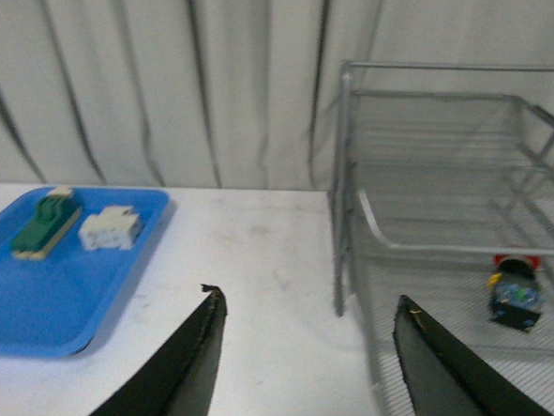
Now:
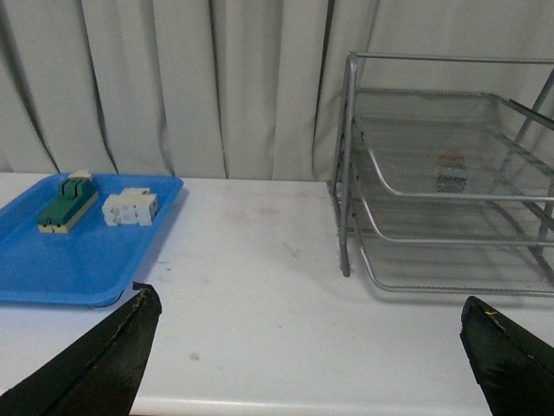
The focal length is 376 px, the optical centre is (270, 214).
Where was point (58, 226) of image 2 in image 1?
[34, 252]
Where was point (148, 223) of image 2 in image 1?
[129, 246]
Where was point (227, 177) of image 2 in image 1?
[219, 186]
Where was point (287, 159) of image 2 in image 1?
[282, 169]
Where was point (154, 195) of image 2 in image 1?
[135, 216]
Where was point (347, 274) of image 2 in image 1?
[340, 313]
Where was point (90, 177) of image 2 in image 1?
[70, 193]
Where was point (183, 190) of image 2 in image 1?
[171, 203]
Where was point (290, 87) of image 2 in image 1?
[282, 94]
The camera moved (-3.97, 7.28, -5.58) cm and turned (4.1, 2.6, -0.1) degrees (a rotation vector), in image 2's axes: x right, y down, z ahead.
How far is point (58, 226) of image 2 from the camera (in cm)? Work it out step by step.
Match in image 1: (34, 252)
Lens distortion: small
Without the rotation = (34, 252) rotated by (-4.1, -2.6, 0.1) degrees = (7, 281)
Shift in y = 281 - 226 = 55 px
Pixels from centre = 281 - 214 = 67 px
Depth = (focal length × move down - pixels from centre × move ahead) / shift = (376 × 7.28 - 67 × (-5.58)) / 55 = (2737.28 - (-373.86)) / 55 = 3111.14 / 55 = 56.6 cm
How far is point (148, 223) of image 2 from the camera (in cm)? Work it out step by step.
Match in image 1: (129, 246)
Lens distortion: small
Without the rotation = (129, 246) rotated by (-4.1, -2.6, 0.1) degrees = (108, 274)
Shift in y = 274 - 223 = 51 px
Pixels from centre = 274 - 214 = 60 px
Depth = (focal length × move down - pixels from centre × move ahead) / shift = (376 × 7.28 - 60 × (-5.58)) / 51 = (2737.28 - (-334.8)) / 51 = 3072.08 / 51 = 60.2 cm
